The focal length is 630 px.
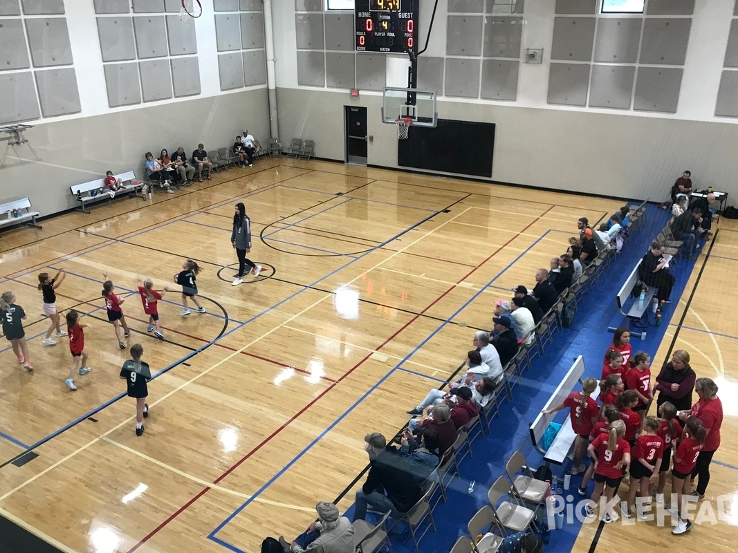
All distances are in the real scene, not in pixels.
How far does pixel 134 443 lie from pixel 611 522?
6.19m

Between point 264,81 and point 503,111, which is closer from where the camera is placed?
point 503,111

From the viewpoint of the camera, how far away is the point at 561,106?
19848 mm

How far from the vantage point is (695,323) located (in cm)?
1194

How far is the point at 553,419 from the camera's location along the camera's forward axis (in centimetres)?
881

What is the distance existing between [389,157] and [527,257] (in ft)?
32.6

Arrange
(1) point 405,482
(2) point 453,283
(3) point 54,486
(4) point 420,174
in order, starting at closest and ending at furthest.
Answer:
(1) point 405,482 → (3) point 54,486 → (2) point 453,283 → (4) point 420,174

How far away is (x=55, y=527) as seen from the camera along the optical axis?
721 centimetres

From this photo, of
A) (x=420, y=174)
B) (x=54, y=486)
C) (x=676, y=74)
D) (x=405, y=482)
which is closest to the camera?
(x=405, y=482)

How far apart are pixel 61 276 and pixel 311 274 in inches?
208

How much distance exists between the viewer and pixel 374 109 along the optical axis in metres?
23.2

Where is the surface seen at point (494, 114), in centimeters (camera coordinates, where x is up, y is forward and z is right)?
(543, 2097, 422)

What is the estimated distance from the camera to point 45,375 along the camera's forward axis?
1024 centimetres

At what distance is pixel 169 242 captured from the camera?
15.9 meters

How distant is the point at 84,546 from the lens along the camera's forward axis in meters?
6.97

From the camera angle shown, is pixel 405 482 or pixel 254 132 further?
pixel 254 132

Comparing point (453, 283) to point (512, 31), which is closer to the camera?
point (453, 283)

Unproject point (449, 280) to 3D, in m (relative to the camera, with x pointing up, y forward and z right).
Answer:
(-0.10, 13.83, 1.77)

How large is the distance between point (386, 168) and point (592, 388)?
17527 millimetres

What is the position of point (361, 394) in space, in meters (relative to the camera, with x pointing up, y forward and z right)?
(-1.82, 9.71, -0.12)

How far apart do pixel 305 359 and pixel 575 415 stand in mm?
4791

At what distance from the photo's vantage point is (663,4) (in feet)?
57.8

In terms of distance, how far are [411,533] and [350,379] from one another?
3.69m
